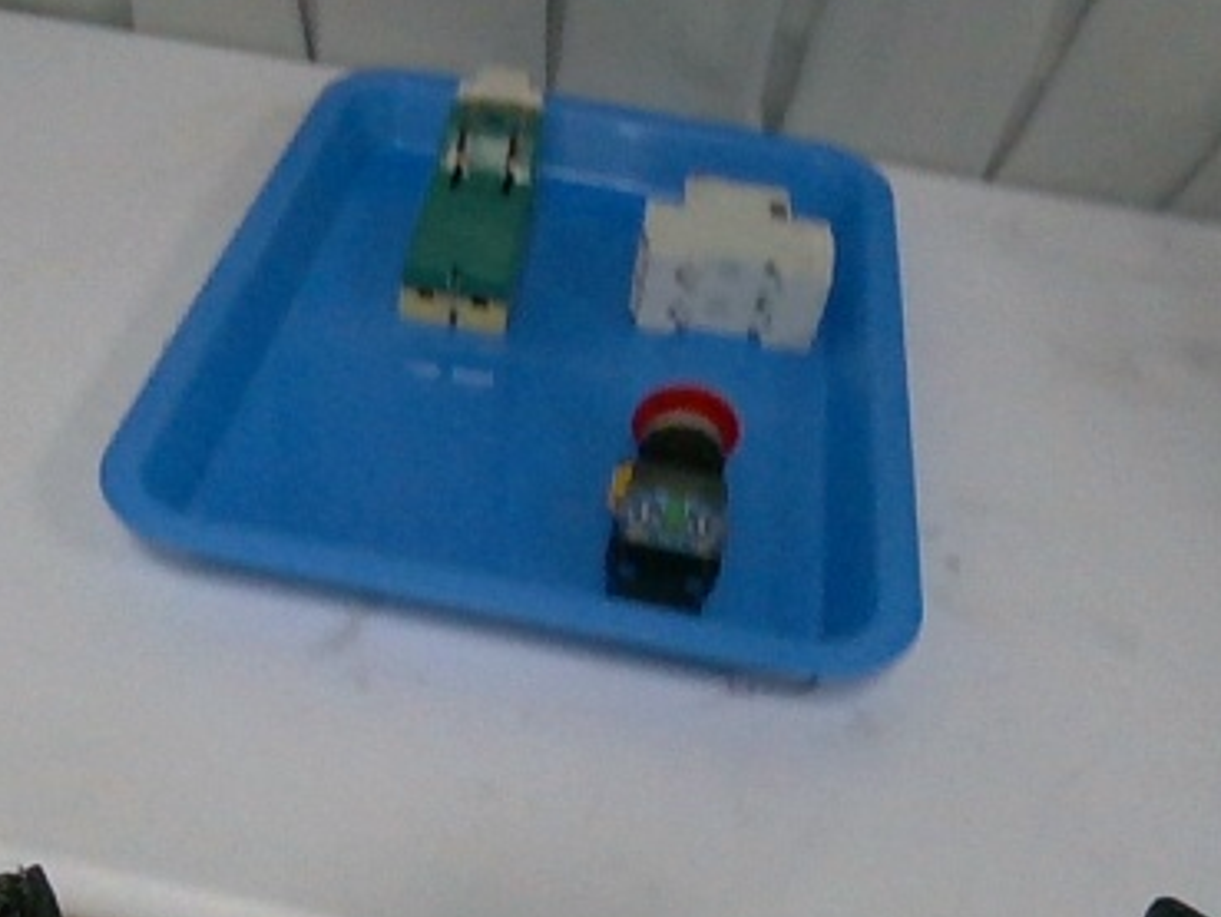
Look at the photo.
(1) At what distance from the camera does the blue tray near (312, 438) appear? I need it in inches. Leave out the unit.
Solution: 18.9
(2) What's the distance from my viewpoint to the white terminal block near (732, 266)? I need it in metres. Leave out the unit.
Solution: 0.517
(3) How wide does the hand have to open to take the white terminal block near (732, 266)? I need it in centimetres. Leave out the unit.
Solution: 7.4
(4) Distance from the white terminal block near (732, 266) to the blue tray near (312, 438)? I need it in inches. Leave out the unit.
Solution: 7.1
